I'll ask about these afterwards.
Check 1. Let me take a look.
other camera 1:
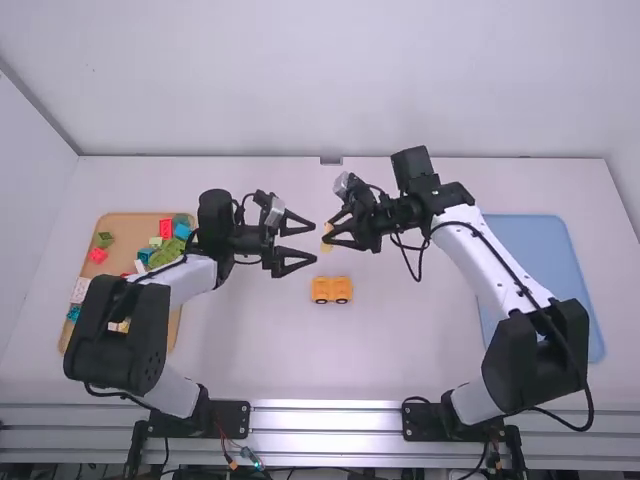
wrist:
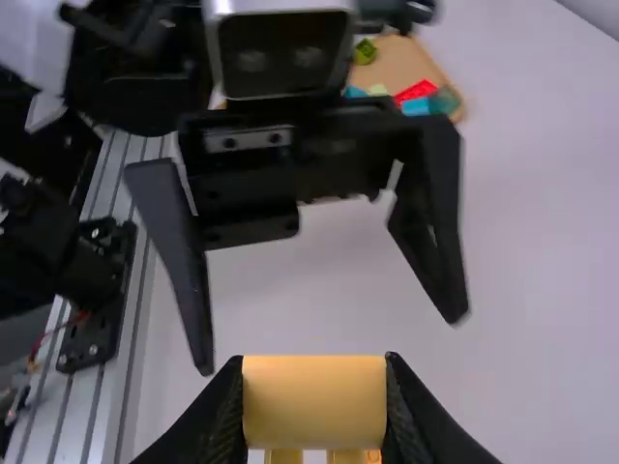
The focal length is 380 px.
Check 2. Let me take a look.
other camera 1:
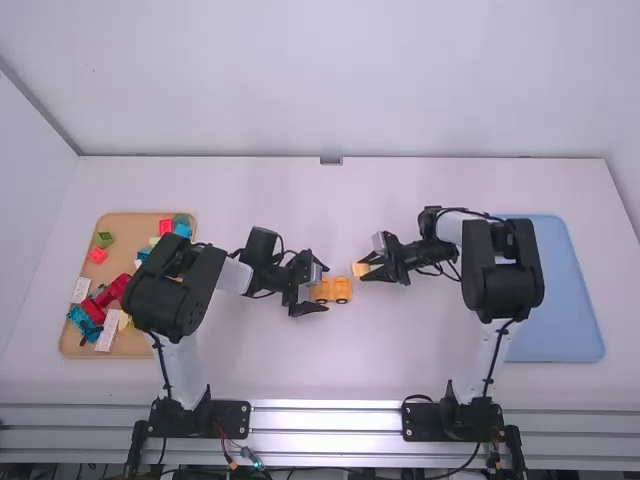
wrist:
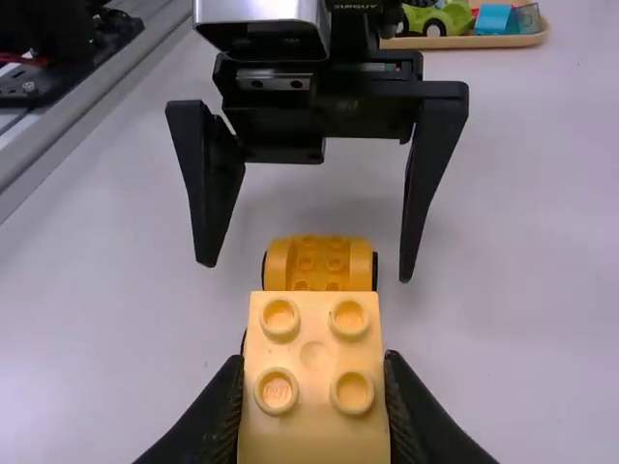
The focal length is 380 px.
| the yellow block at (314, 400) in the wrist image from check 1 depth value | 78 millimeters |
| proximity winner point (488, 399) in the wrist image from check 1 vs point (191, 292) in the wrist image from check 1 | Point (191, 292) in the wrist image from check 1 |
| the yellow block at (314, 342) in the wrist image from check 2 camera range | 90 millimeters |
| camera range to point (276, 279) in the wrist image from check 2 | 195 millimeters |
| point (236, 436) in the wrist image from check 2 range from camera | 79 millimeters |
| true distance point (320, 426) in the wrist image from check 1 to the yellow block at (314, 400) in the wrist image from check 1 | 6 millimeters |
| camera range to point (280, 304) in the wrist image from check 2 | 95 millimeters |
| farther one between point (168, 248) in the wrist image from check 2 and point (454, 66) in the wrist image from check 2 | Point (454, 66) in the wrist image from check 2 |
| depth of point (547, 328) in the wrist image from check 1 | 317 millimeters |
